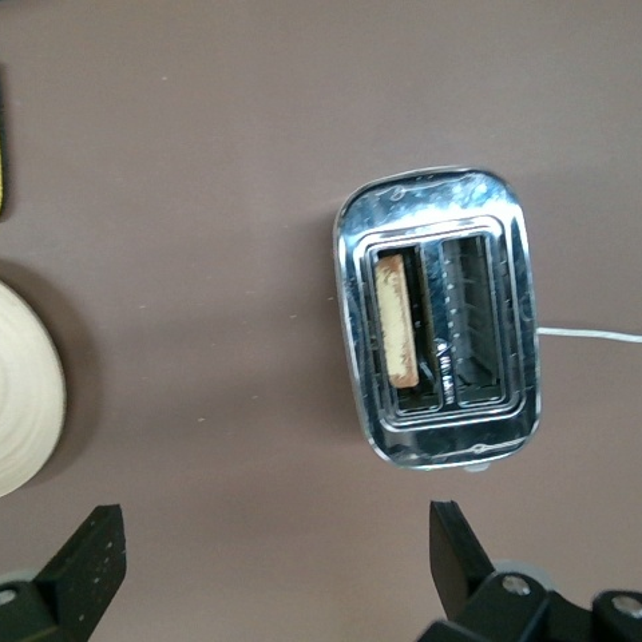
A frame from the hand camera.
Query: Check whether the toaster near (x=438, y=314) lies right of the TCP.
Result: yep
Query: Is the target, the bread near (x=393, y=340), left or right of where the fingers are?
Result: right
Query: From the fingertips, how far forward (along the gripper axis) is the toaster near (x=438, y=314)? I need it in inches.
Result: 10.4 inches
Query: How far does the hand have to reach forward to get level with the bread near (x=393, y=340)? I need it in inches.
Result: 10.6 inches
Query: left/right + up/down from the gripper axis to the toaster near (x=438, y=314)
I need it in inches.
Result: 4.6 inches right, 1.4 inches up
